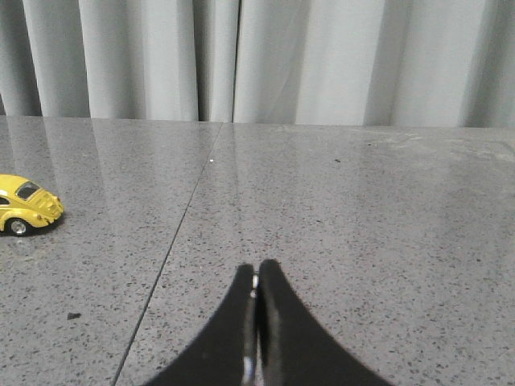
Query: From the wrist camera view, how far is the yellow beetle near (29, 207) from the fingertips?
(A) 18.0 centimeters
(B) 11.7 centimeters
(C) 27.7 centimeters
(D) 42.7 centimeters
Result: (C) 27.7 centimeters
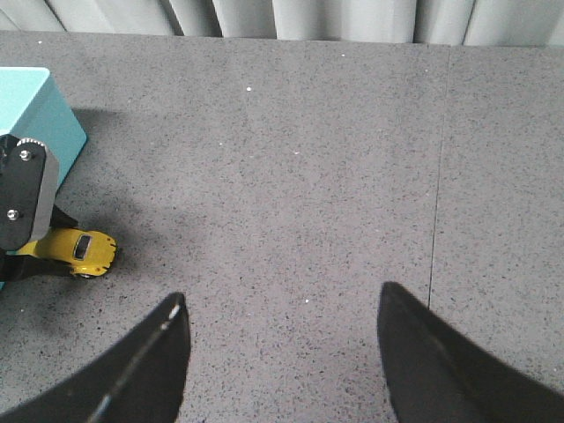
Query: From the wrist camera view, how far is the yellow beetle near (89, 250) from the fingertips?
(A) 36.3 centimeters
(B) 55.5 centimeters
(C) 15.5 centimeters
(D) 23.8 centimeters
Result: (A) 36.3 centimeters
